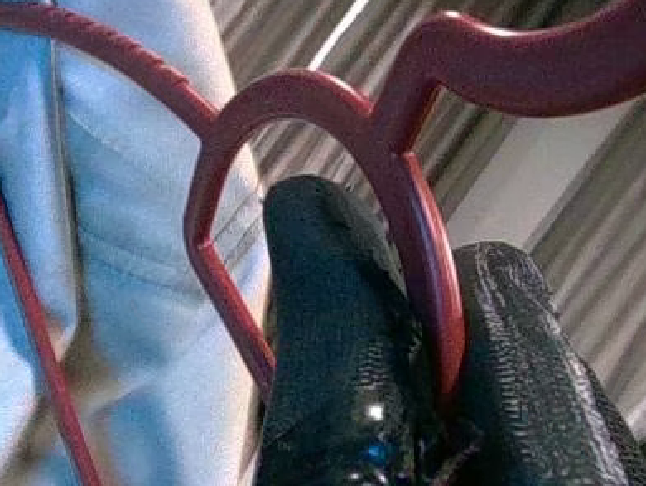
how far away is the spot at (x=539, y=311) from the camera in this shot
roughly 7.0 cm
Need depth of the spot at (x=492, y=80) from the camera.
roughly 6.0 cm
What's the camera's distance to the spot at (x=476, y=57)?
roughly 6.0 cm
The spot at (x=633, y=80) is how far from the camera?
roughly 5.5 cm
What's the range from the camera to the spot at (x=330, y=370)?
roughly 6.2 cm
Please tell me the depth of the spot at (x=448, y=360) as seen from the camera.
roughly 6.7 cm
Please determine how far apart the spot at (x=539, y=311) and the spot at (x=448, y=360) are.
roughly 1.2 cm
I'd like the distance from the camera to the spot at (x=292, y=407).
roughly 6.2 cm
